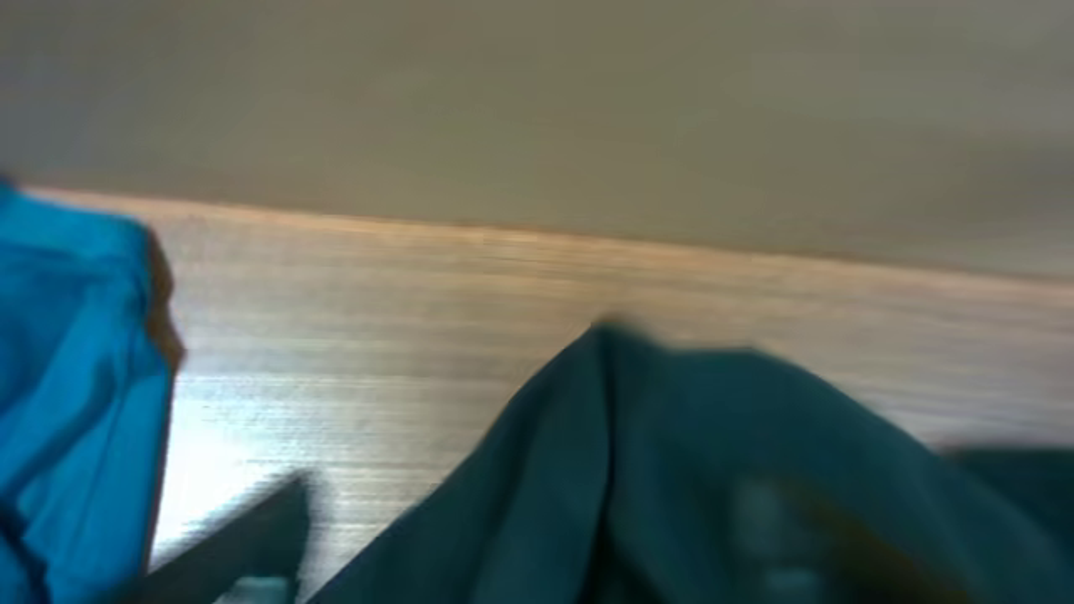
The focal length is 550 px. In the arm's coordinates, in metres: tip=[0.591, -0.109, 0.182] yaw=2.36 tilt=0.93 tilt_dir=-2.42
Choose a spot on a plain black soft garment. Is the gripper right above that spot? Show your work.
Plain black soft garment: at (680, 477)
Going straight down, the gripper lands at: (499, 549)
Error right in the image: about 0.078 m
Error up in the image: about 0.028 m
Image right, in the arm's axes = (cos(yaw), sin(yaw)) = (cos(2.36), sin(2.36)) = (-0.710, 0.704)
Image up, in the arm's axes = (-sin(yaw), cos(yaw)) = (-0.704, -0.710)
Move = error right * image right + error up * image up = 0.078 * (-0.710, 0.704) + 0.028 * (-0.704, -0.710) = (-0.075, 0.035) m
Target = tip + move = (0.591, -0.109) + (-0.075, 0.035) = (0.516, -0.074) m
Length of the move = sqrt((-0.075)^2 + 0.035^2) = 0.083 m
Lined up (within 0.02 m)? 0.083 >= 0.02, so no
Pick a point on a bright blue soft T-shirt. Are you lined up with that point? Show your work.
Bright blue soft T-shirt: at (84, 368)
Going straight down, the gripper lands at: (499, 549)
Error right in the image: about -0.202 m
Error up in the image: about 0.074 m
Image right, in the arm's axes = (cos(yaw), sin(yaw)) = (cos(2.36), sin(2.36)) = (-0.710, 0.704)
Image up, in the arm's axes = (-sin(yaw), cos(yaw)) = (-0.704, -0.710)
Move = error right * image right + error up * image up = -0.202 * (-0.710, 0.704) + 0.074 * (-0.704, -0.710) = (0.091, -0.195) m
Target = tip + move = (0.591, -0.109) + (0.091, -0.195) = (0.682, -0.304) m
Length of the move = sqrt(0.091^2 + (-0.195)^2) = 0.215 m
Lined up (within 0.02 m)? 0.215 >= 0.02, so no
